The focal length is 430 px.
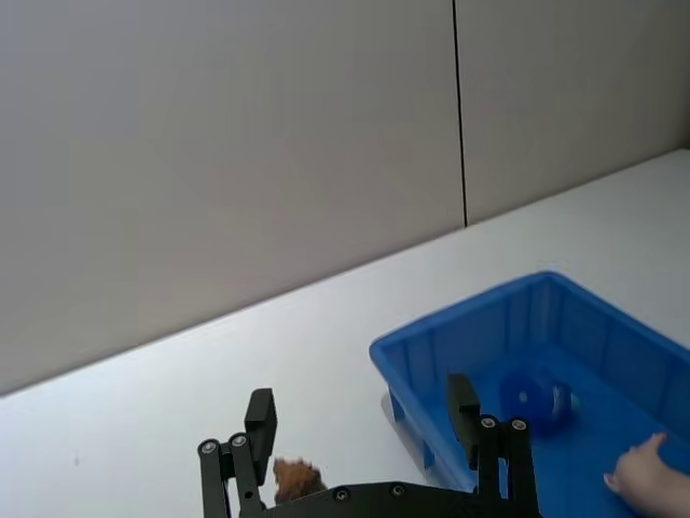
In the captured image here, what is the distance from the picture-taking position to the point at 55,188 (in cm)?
39.8

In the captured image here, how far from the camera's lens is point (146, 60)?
38.9 centimetres

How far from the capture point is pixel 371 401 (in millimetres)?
363

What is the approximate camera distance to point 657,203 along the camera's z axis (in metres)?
0.565

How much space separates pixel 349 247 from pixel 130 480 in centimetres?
33.5

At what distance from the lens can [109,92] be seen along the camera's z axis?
387 millimetres

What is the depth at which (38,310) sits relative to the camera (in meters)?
0.431

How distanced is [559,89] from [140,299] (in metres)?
0.592

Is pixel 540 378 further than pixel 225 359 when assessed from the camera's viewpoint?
No

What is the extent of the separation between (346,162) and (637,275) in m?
0.340

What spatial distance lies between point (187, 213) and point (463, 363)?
316 mm

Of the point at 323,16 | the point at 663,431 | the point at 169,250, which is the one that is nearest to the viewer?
the point at 663,431

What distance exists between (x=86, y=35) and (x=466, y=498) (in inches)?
17.34

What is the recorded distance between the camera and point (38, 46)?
0.354 m

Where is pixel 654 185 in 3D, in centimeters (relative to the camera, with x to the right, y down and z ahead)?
(44.7, -9.8, 61.0)

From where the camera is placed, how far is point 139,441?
1.188ft

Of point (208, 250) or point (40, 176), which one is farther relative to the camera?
point (208, 250)

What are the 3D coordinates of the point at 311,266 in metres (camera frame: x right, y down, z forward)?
(-0.045, 0.017, 0.537)

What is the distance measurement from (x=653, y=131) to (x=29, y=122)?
82.2 centimetres

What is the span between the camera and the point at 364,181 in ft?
1.705

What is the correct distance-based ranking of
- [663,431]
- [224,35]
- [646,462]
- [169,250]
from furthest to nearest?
1. [169,250]
2. [224,35]
3. [663,431]
4. [646,462]

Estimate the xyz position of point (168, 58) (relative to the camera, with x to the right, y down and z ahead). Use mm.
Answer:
(-166, -181, 394)

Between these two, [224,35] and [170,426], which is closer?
[170,426]
